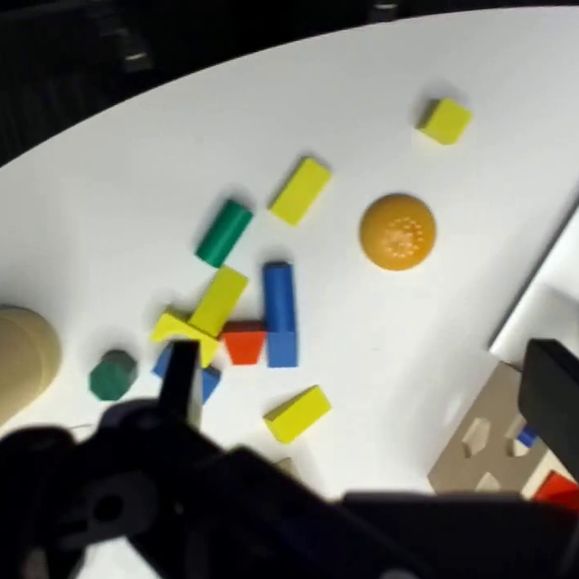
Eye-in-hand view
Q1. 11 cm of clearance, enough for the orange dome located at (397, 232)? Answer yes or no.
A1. Yes

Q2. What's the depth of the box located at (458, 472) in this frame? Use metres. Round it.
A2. Approx. 0.55 m

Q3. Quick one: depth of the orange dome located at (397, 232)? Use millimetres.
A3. Approx. 544 mm

